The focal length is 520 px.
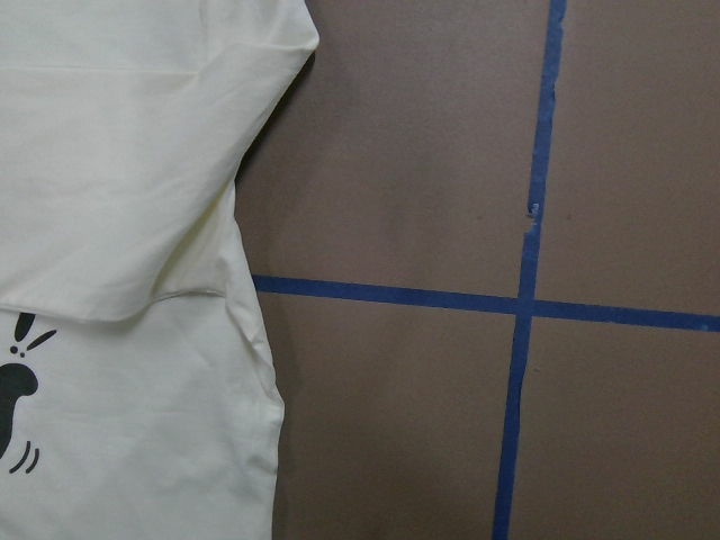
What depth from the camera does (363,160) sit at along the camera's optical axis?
0.316 m

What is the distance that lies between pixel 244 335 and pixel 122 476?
113mm

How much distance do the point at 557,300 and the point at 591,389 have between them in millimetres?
59

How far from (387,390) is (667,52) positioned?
268 mm

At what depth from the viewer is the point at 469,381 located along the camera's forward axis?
31.8 cm

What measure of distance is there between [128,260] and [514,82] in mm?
254

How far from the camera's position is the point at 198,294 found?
316mm

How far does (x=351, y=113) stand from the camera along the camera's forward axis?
0.316 metres

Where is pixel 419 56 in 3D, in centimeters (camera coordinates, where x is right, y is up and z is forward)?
(3.5, 12.8, 31.5)

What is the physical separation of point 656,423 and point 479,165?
7.58 inches

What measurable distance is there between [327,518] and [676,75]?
34.5cm

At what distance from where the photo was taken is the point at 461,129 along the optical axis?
1.037ft

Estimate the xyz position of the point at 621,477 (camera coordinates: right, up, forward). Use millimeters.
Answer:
(160, -129, 320)

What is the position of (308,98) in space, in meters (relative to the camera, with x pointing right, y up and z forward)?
(-0.032, 0.103, 0.317)

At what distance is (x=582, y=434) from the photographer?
1.048 feet

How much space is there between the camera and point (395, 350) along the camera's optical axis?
318 millimetres

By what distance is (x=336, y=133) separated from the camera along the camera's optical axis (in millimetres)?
316

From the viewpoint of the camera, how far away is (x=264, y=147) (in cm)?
31.7
